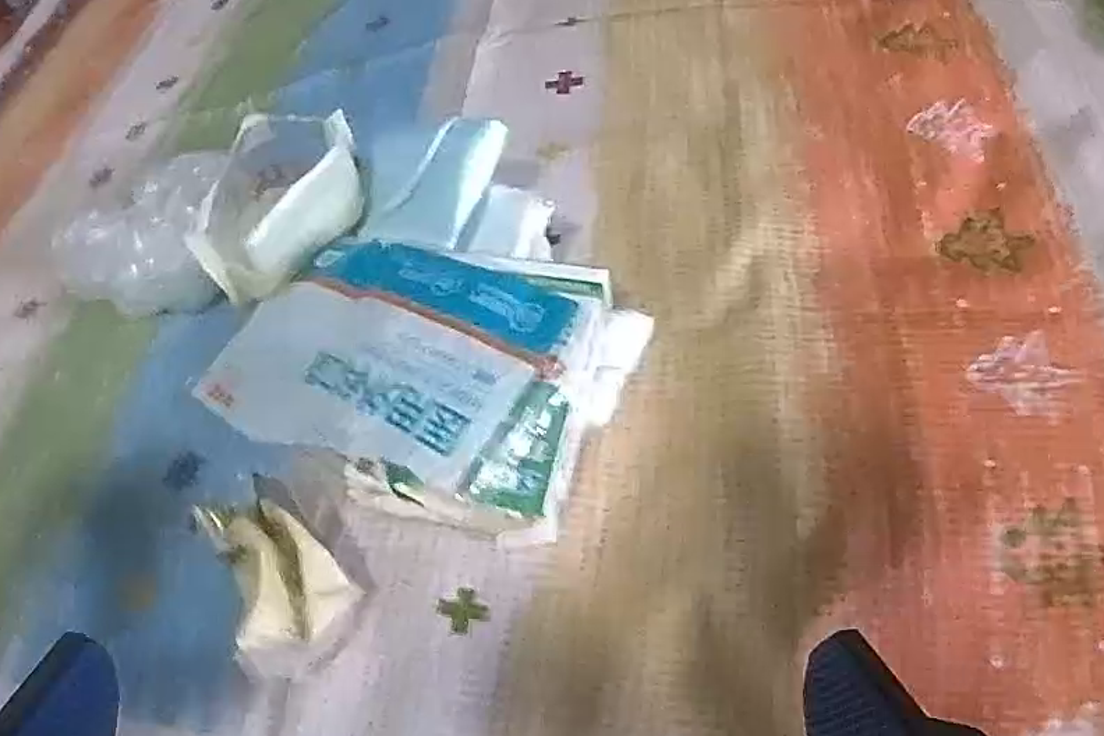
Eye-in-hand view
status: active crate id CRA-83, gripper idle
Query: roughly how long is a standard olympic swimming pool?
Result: an olympic swimming pool is 50 metres long.
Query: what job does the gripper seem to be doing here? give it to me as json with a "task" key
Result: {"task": "picking up or tidying packets and wrappers from a striped cloth"}
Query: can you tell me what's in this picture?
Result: a pile of plastic packets and crumpled wrappers sits on a colourful striped cloth, with two dark gripper tips at the bottom edge.
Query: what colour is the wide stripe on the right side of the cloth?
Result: it's orange.
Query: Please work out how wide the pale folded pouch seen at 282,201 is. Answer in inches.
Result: 3.5 inches
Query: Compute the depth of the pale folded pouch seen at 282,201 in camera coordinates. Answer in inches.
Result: 14.1 inches
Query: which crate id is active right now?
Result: the active crate id is CRA-83.
